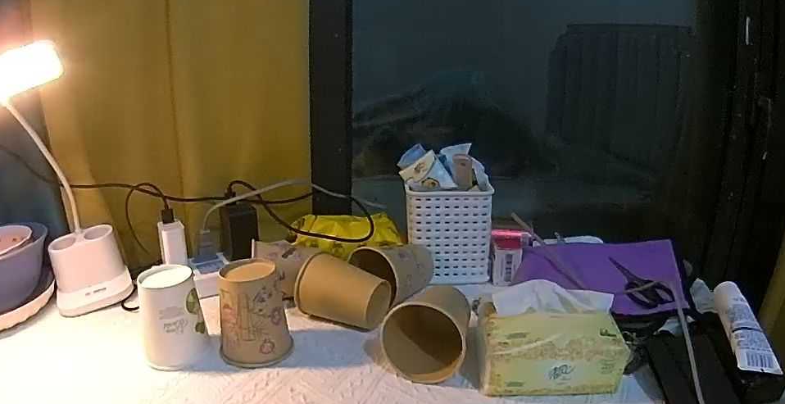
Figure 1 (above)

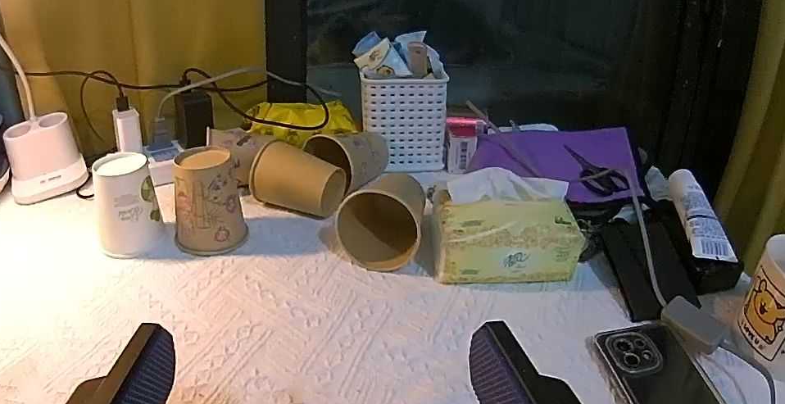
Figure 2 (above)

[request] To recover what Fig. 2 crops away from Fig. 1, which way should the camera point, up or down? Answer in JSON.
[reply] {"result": "up"}
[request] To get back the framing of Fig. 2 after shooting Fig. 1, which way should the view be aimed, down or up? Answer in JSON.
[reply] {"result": "down"}
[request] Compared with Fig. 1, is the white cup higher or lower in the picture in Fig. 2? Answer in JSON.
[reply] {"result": "higher"}
